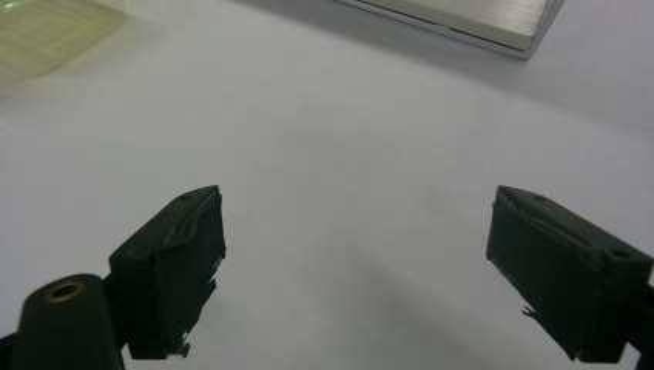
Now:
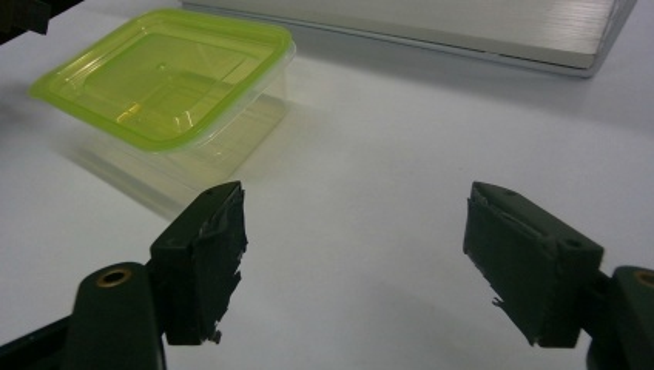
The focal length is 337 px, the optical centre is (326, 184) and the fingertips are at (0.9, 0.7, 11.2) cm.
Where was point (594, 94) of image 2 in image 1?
[530, 76]
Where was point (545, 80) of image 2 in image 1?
[488, 58]
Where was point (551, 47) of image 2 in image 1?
[496, 25]
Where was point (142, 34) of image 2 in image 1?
out of view
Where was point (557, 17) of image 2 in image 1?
[503, 1]
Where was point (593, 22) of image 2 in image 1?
[532, 9]
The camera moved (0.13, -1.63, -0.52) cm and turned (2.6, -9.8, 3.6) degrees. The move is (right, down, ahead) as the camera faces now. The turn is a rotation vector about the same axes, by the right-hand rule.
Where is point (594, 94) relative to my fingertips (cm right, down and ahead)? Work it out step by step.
Match in image 1: (530, 76)
Lens distortion: small
Corrected for the turn = (530, 76) rotated by (-2.6, 9.8, -3.6) degrees = (607, 64)
Parallax in y = 64 − 94 = -30 px
Pixels from centre = 64 − 184 = -120 px
Depth = (focal length × move down − pixels from centre × move ahead) ÷ parallax = (337 × (-1.63) − (-120) × (-0.52)) ÷ (-30) = (-549.31 − 62.4) ÷ (-30) = -611.71 ÷ (-30) = 20.4 cm
Right of the camera ≈ 16.4 cm
Down from the camera ≈ -5.5 cm
Offset = (right, down, depth) − fingertips = (16.4, -5.5, 20.4) − (0.9, 0.7, 11.2) = (15.5, -6.2, 9.2) cm
Would the fingertips close on that exact spot? no
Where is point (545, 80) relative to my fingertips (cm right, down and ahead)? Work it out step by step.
Match in image 1: (488, 58)
Lens distortion: small
Corrected for the turn = (488, 58) rotated by (-2.6, 9.8, -3.6) degrees = (553, 51)
Parallax in y = 51 − 80 = -29 px
Pixels from centre = 51 − 184 = -133 px
Depth = (focal length × move down − pixels from centre × move ahead) ÷ parallax = (337 × (-1.63) − (-133) × (-0.52)) ÷ (-29) = (-549.31 − 69.16) ÷ (-29) = -618.47 ÷ (-29) = 21.3 cm
Right of the camera ≈ 14.0 cm
Down from the camera ≈ -6.6 cm
Offset = (right, down, depth) − fingertips = (14.0, -6.6, 21.3) − (0.9, 0.7, 11.2) = (13.1, -7.3, 10.1) cm
Would the fingertips close on that exact spot? no
